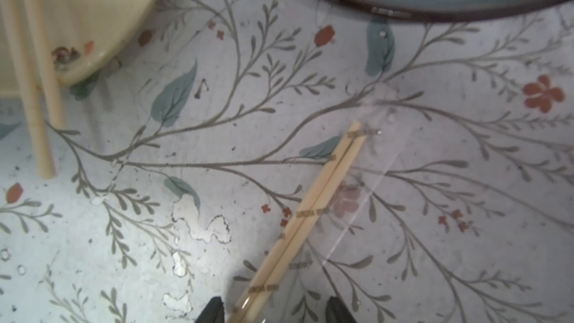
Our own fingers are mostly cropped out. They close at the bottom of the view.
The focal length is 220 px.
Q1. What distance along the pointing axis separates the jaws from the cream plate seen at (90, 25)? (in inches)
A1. 2.3

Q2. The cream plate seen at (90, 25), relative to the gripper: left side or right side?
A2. left

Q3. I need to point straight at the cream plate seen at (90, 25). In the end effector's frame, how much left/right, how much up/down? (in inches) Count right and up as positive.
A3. (-3.4, 4.2)

